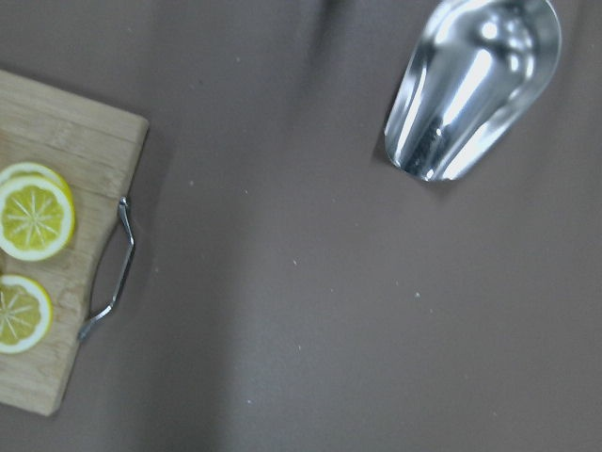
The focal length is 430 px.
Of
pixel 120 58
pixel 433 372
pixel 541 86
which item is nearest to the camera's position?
pixel 541 86

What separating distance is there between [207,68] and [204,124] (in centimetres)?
4.4

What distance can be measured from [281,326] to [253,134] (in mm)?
154

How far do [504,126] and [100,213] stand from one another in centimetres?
30.9

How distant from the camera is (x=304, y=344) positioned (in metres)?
0.351

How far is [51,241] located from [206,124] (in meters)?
0.140

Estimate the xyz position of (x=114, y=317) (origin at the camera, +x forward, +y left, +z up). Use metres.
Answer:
(0.344, 0.149, -0.074)

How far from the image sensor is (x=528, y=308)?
1.172ft

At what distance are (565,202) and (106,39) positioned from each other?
386mm

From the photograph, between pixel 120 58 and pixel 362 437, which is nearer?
pixel 120 58

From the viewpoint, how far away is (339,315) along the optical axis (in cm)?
35.1

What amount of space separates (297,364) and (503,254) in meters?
0.190

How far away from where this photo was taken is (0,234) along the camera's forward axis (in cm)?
30.5

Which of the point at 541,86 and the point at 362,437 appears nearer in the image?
the point at 541,86

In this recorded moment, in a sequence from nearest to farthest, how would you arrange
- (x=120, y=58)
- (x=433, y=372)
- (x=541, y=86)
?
(x=541, y=86), (x=120, y=58), (x=433, y=372)

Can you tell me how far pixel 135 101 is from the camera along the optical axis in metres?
0.337

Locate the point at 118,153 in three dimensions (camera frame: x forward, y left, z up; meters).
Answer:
(0.321, 0.135, 0.052)

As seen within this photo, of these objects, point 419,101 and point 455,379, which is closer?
point 419,101

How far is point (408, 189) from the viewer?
34.9cm

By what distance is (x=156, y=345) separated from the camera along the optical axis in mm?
346

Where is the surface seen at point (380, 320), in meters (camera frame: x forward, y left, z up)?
(0.353, -0.063, -0.078)

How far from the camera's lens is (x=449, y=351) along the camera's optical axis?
14.03 inches

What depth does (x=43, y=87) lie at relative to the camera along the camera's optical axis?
0.317 m
